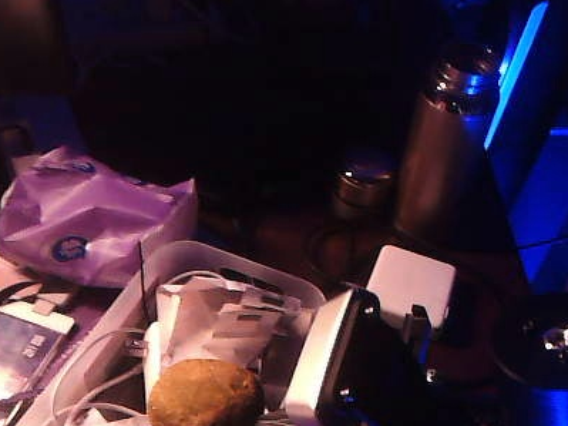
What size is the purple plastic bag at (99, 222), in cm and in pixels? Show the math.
True span ~ 14.0 cm
Edges: (3, 198), (171, 241)
Span in pixels = sqrt((171 - 3)**2 + (241 - 198)**2) = 173 px
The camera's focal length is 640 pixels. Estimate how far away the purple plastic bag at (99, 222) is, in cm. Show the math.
Depth = focal length * true span / span in pixels = 640 * 14.0 / 173 = 51.8 cm
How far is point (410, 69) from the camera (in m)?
0.92
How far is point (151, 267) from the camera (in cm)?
52.3
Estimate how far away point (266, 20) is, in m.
0.89
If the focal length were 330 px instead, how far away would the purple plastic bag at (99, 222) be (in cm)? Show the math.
Depth = focal length * true span / span in pixels = 330 * 14.0 / 173 = 26.7 cm
